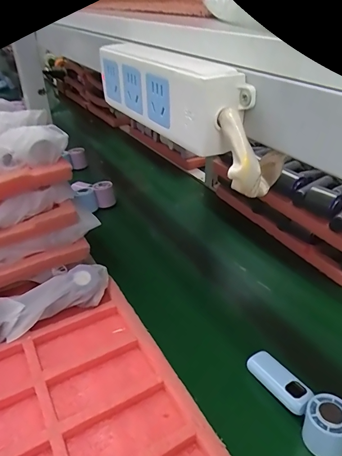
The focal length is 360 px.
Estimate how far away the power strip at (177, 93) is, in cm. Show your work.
Edges: (103, 46), (243, 120)
Real size ≈ 12.2 cm
Size in pixels = sqrt((243 - 103)^2 + (120 - 46)^2) = 158 px
Depth = focal length * real size / size in pixels = 360 * 12.2 / 158 = 27.8 cm
